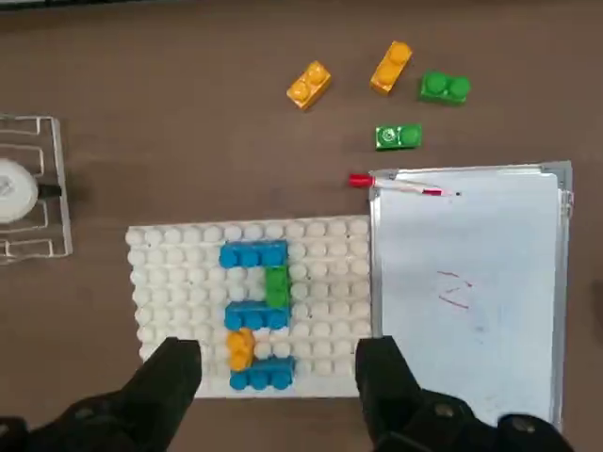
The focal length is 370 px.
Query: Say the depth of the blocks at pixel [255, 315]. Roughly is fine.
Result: 53cm
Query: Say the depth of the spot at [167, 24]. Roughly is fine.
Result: 56cm
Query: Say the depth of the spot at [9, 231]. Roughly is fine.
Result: 61cm
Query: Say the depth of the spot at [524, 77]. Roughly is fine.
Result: 53cm
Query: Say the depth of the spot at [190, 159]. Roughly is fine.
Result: 58cm
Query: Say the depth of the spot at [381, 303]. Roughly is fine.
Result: 56cm
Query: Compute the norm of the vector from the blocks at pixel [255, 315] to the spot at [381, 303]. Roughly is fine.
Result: 19cm
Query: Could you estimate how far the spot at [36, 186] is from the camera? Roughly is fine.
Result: 49cm
